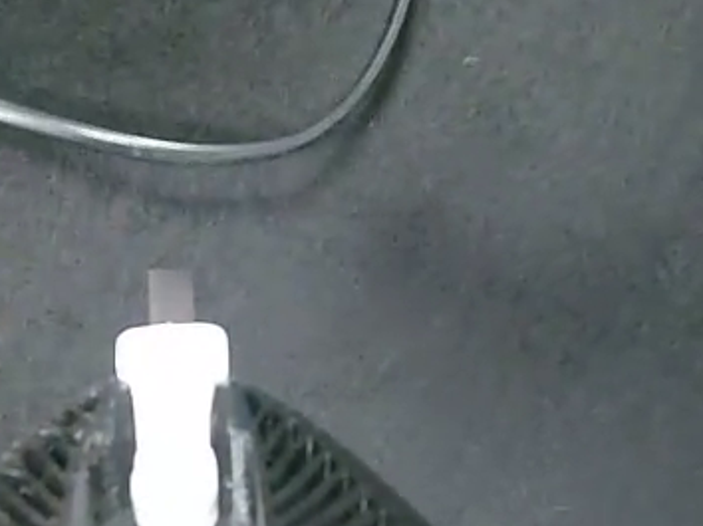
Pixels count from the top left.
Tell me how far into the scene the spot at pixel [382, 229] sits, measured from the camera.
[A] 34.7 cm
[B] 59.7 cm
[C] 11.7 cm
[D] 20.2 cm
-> [D]
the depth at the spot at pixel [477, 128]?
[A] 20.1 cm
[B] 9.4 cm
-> [A]
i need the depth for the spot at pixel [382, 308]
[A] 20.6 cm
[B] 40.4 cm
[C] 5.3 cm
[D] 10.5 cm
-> [A]
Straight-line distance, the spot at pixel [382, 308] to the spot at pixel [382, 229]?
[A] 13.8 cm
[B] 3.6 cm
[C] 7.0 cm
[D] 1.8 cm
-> [D]
